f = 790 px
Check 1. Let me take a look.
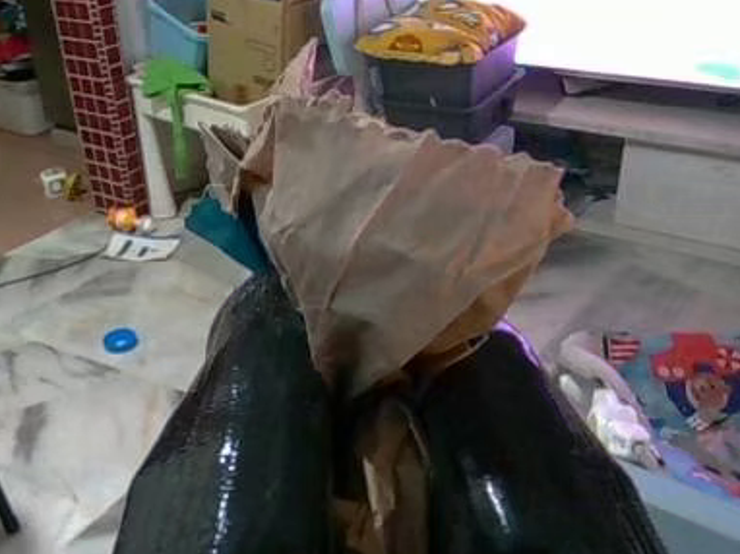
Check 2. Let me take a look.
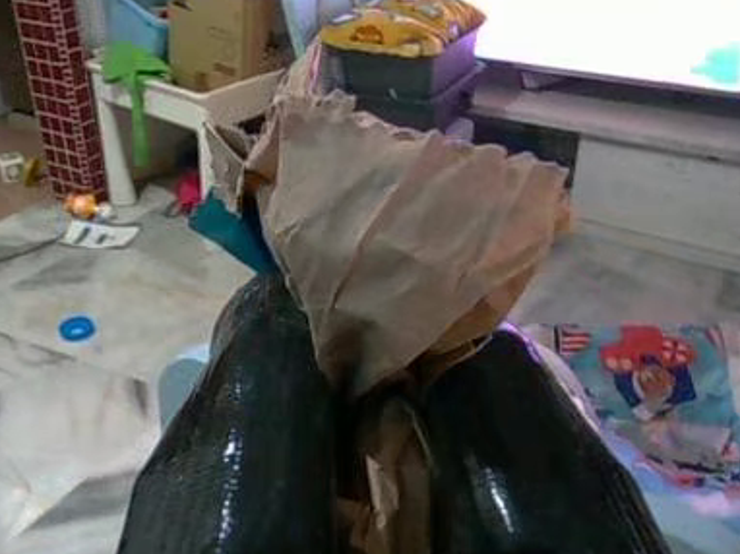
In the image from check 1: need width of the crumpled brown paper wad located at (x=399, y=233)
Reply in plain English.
Approximately 0.023 meters.
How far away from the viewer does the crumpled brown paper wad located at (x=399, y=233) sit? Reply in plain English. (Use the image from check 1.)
I'd estimate 0.068 meters.
